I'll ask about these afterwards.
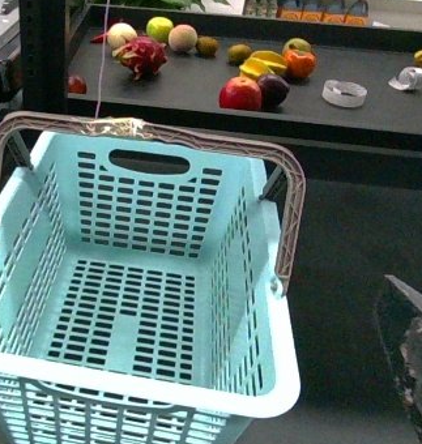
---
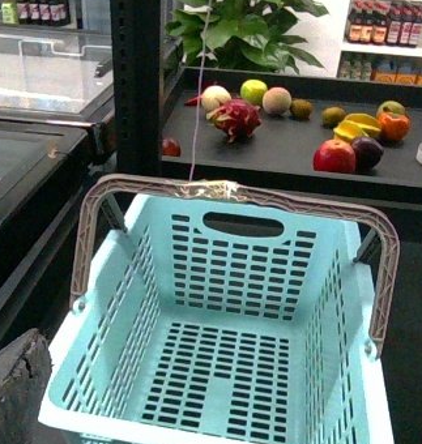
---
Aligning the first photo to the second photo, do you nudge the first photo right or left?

Right

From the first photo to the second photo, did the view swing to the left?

Yes

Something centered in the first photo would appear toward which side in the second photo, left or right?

Right

